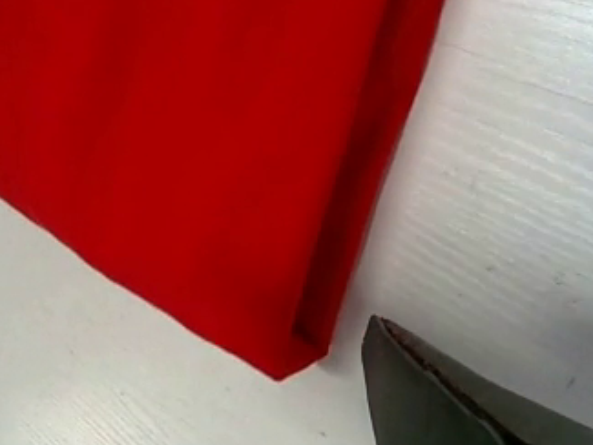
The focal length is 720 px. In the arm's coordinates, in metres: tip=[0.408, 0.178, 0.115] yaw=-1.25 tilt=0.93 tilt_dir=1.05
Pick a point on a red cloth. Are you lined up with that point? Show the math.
Red cloth: at (183, 77)
Where the gripper would land if lowered vertically: (400, 249)
Gap right in the image: about -0.069 m
Gap up in the image: about 0.051 m
Image right, in the arm's axes = (cos(yaw), sin(yaw)) = (cos(-1.25), sin(-1.25)) = (0.315, -0.949)
Image up, in the arm's axes = (-sin(yaw), cos(yaw)) = (0.949, 0.315)
Move = gap right * image right + gap up * image up = -0.069 * (0.315, -0.949) + 0.051 * (0.949, 0.315) = (0.027, 0.082) m
Target = tip + move = (0.408, 0.178) + (0.027, 0.082) = (0.435, 0.260) m
Length of the move = sqrt(0.027^2 + 0.082^2) = 0.086 m
Lined up (within 0.02 m)? 0.086 >= 0.02, so no
